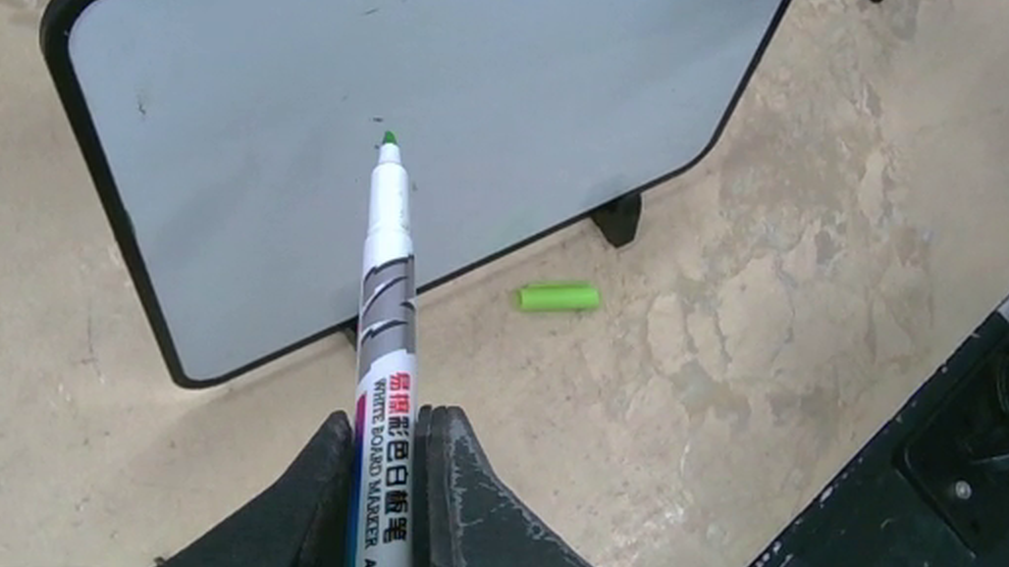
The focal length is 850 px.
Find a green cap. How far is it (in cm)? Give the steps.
Pixel: (546, 297)
Edge pixels: (517, 297), (599, 297)
Apparent size = 599 - 517 = 82 px
Real size ≈ 4.3 cm
Depth = focal length · real size / apparent size = 850 · 4.3 / 82 = 44.6 cm
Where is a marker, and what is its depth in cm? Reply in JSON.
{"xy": [389, 381], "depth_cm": 13.7}
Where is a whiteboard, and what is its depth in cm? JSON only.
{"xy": [517, 8], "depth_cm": 27.5}
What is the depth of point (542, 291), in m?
0.427
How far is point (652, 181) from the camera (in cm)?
44.5
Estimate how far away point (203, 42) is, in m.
0.219
